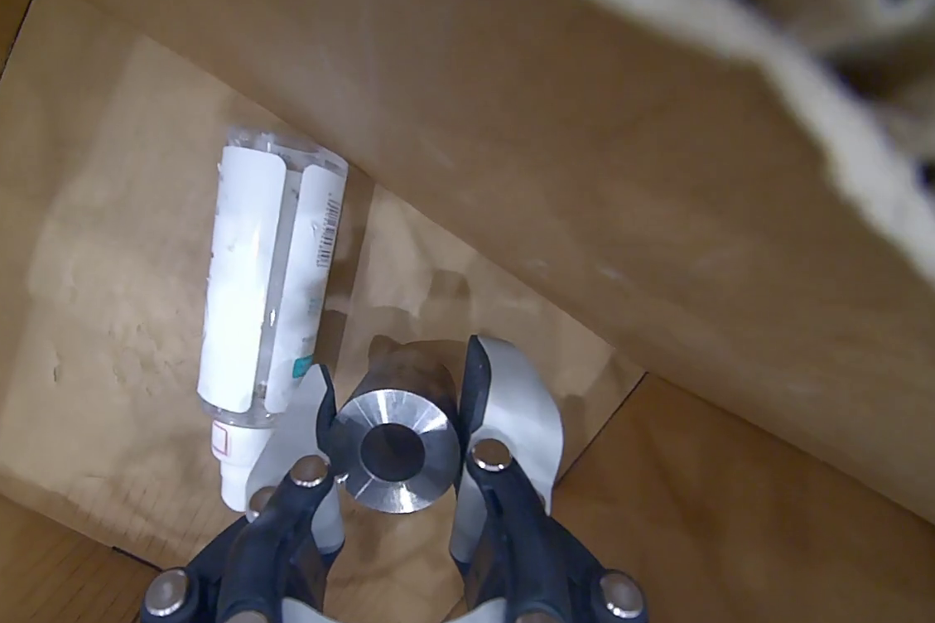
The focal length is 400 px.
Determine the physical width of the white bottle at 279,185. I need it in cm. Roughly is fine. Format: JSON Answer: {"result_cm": 3}
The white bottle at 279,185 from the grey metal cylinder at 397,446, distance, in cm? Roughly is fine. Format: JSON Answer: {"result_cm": 8}
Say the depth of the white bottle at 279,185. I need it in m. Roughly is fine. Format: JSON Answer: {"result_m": 0.11}
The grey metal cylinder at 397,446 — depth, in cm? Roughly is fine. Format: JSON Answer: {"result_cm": 11}
